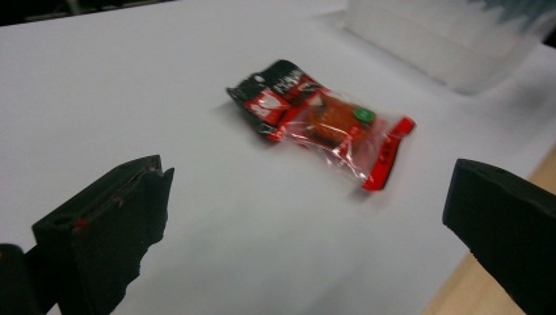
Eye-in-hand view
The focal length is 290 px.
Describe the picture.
A small packet with red ends and a clear section lies on a white surface between two dark gripper fingers, with a translucent plastic container behind it.
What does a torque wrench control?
How tightly a fastener is turned
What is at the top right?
It is a translucent plastic container.
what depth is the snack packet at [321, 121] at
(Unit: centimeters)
The snack packet at [321, 121] appears at a camera distance of 23.9cm.
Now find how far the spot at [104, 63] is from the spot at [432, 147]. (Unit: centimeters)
Straight-line distance, the spot at [432, 147] to the spot at [104, 63]: 35.1cm.
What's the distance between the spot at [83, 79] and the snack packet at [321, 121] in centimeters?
The estimated distance from the snack packet at [321, 121] to the spot at [83, 79] is 24.6cm.
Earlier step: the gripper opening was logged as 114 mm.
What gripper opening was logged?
The logged gripper opening was 114 mm.
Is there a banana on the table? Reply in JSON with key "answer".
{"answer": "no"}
